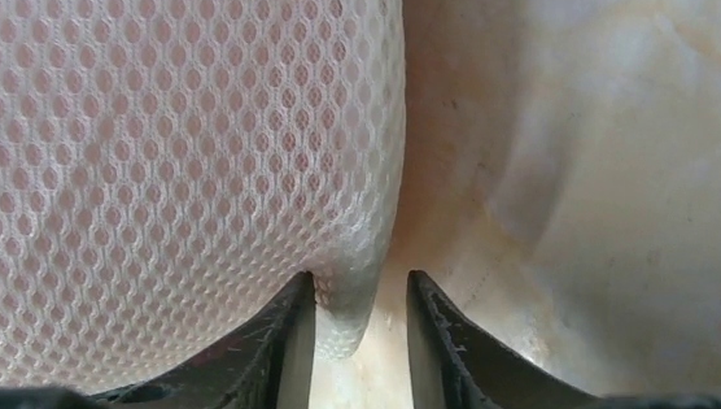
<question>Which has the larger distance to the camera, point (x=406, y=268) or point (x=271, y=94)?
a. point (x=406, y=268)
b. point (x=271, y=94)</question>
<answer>a</answer>
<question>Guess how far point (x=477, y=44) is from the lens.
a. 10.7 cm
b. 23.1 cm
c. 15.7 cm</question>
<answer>c</answer>
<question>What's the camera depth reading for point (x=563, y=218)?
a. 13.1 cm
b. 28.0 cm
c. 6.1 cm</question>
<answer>a</answer>
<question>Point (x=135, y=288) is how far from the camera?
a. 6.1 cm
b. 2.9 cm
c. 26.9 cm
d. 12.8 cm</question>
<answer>d</answer>
